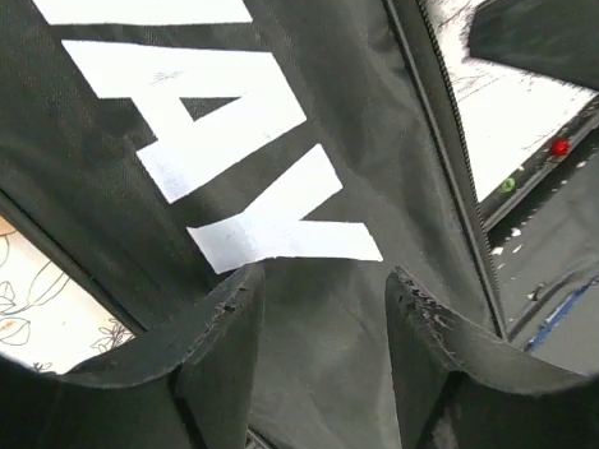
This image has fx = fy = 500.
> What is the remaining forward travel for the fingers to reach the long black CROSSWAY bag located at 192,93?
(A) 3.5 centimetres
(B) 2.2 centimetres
(A)
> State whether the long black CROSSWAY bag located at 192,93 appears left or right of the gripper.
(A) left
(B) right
(A)
